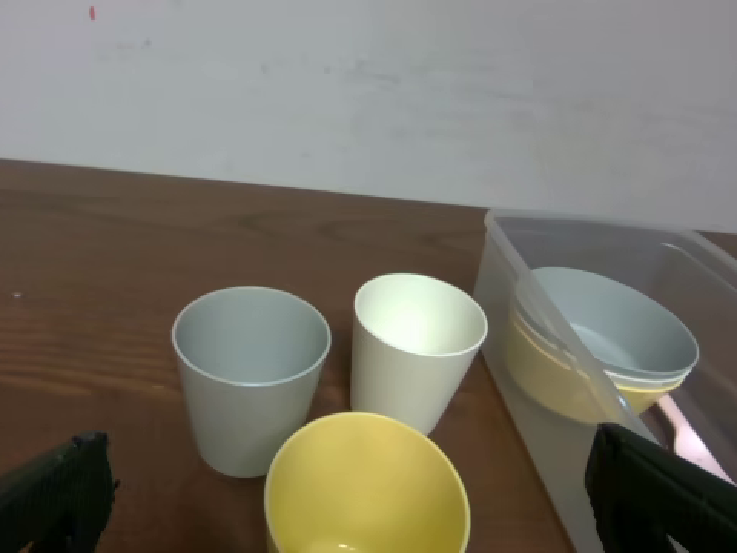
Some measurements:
I need to know which is nearer the camera, the spot at pixel (687,395) or the spot at pixel (668,500).
The spot at pixel (668,500).

Depth to the spot at pixel (297,424), please. Measure in inches. Roughly is fine.
~10 inches.

What distance separates the spot at pixel (51,85) from the camera? Measure in inches. Roughly is fine.
~20 inches.

Straight-line distance, the spot at pixel (218,487) to the spot at pixel (668,500)? Measure in inches. Roughly is fine.
~10 inches.

Would the spot at pixel (218,487) be farther from the viewpoint than the spot at pixel (352,72)? (Y/N)
N.

What's the z-distance of the spot at pixel (430,463) from the camera? Measure in inches. Roughly is fine.
~8 inches.

